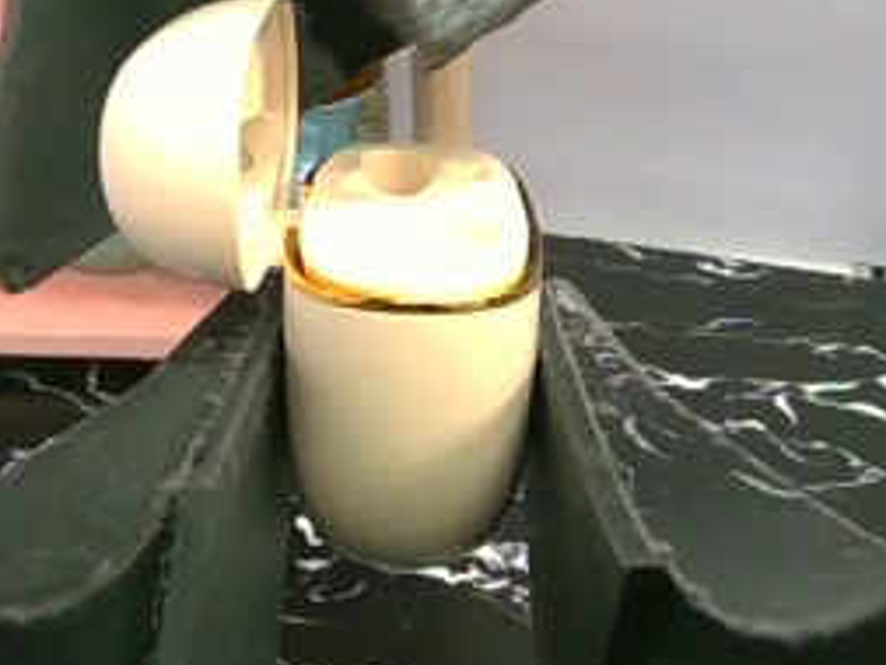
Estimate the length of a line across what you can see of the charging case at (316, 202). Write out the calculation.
Real span ≈ 5.1 cm
Edges: (190, 14), (510, 491)
Apparent span = √((510 - 190)² + (491 - 14)²) = 574 px
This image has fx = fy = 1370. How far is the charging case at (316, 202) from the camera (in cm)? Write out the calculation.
Depth = focal length · real span / apparent span = 1370 · 5.1 / 574 = 12.2 cm
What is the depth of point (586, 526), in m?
0.086
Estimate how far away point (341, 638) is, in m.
0.573
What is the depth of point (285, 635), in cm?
57.6
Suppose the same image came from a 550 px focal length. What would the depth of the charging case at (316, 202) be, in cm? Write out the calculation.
Depth = focal length · real span / apparent span = 550 · 5.1 / 574 = 4.9 cm
